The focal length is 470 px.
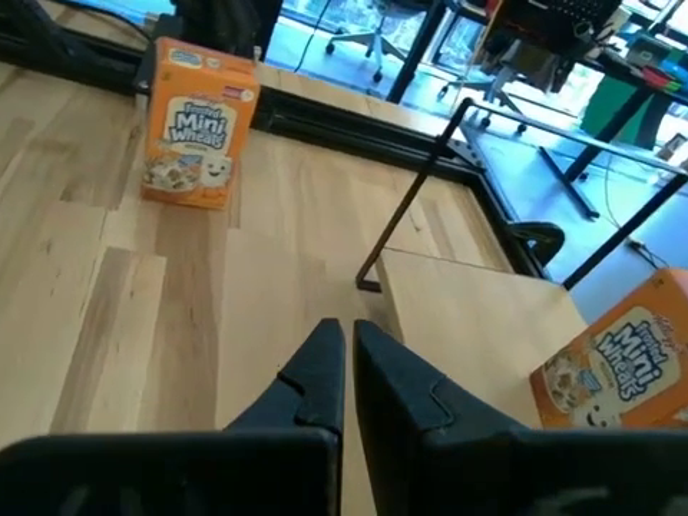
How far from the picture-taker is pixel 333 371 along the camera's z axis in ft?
0.25

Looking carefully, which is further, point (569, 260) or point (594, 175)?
point (594, 175)

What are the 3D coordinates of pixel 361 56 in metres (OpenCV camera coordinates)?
(0.121, -1.427, 3.315)

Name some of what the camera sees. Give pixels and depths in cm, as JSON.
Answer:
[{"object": "orange box", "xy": [639, 357], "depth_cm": 26.5}]

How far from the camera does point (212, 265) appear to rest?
14.17 inches

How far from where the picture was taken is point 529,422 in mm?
316

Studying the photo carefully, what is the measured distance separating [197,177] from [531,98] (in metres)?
3.84

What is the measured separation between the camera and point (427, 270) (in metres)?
0.39

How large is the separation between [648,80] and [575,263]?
0.94 meters

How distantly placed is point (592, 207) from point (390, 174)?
9.620ft

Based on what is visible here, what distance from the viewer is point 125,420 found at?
254 mm

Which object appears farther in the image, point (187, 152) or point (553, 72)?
point (553, 72)

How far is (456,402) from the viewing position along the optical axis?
0.222 feet

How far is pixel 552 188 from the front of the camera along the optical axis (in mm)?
3082

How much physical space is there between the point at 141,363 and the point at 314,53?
10.126 feet

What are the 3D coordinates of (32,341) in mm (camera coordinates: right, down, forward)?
(-185, 50, 262)

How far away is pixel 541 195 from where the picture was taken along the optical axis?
9.649 ft

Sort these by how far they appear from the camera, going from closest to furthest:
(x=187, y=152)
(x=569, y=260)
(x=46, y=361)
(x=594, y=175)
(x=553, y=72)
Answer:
(x=46, y=361)
(x=187, y=152)
(x=569, y=260)
(x=553, y=72)
(x=594, y=175)
